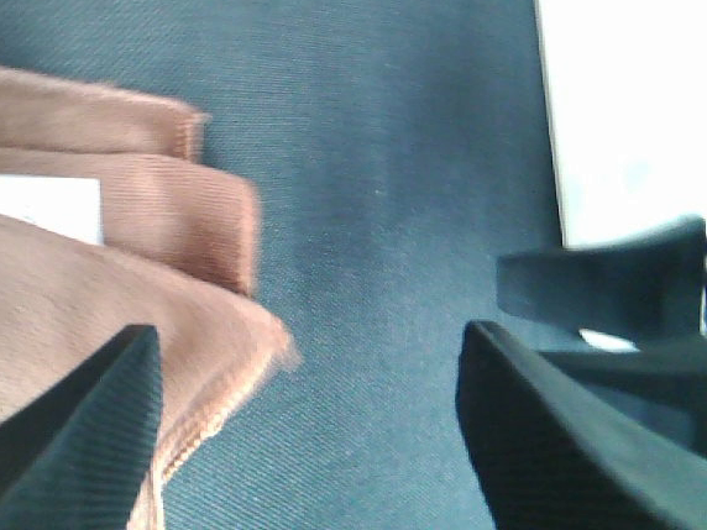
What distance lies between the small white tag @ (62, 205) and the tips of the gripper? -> Around 4.7 in
